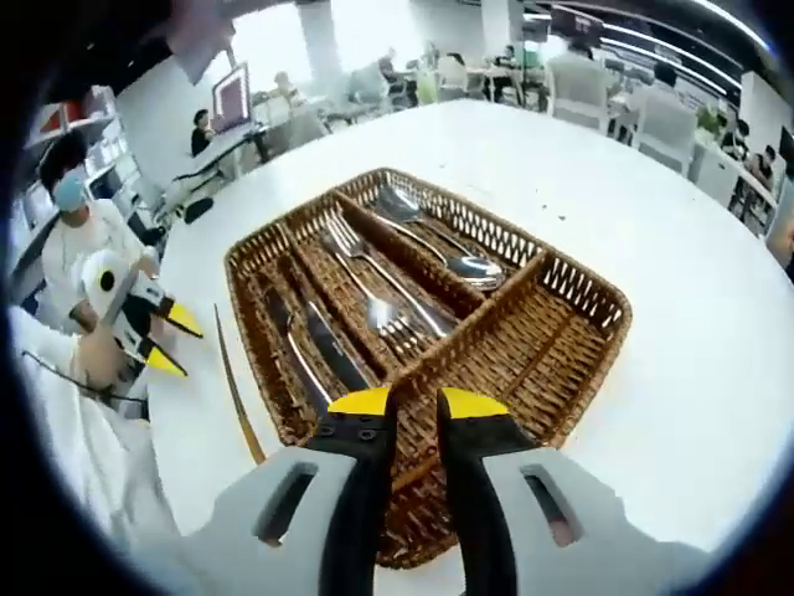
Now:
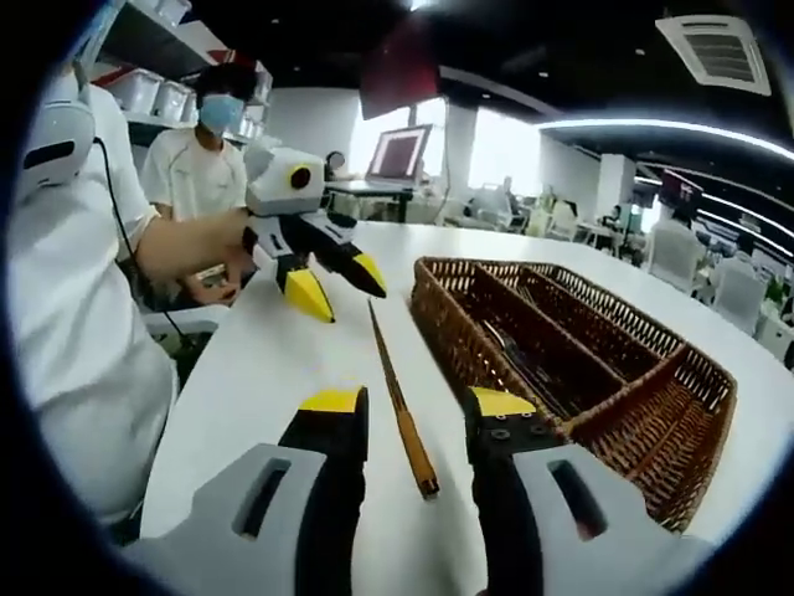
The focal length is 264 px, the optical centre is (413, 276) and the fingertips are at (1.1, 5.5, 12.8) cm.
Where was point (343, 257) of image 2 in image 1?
[165, 314]
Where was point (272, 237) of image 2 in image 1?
[126, 334]
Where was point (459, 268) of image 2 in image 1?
[267, 236]
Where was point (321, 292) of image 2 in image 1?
[167, 358]
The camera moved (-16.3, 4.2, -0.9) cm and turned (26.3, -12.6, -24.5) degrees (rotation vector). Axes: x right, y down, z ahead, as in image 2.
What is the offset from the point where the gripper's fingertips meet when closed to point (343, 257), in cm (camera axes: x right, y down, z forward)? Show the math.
Match in image 1: (165, 314)
Lens distortion: too large to triangulate
Depth ≈ 23.7 cm
Right of the camera ≈ -6.5 cm
Down from the camera ≈ -1.8 cm
From the fingertips = (right, down, depth) − fingertips = (-6.5, -1.8, 23.7) − (1.1, 5.5, 12.8) = (-7.6, -7.3, 10.9) cm
Between the fingers? no
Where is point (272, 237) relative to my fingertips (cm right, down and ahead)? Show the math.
Match in image 1: (126, 334)
Lens distortion: too large to triangulate
Depth ≈ 20.5 cm
Right of the camera ≈ -12.3 cm
Down from the camera ≈ -3.4 cm
From the fingertips = (right, down, depth) − fingertips = (-12.3, -3.4, 20.5) − (1.1, 5.5, 12.8) = (-13.4, -8.9, 7.7) cm
Between the fingers? no
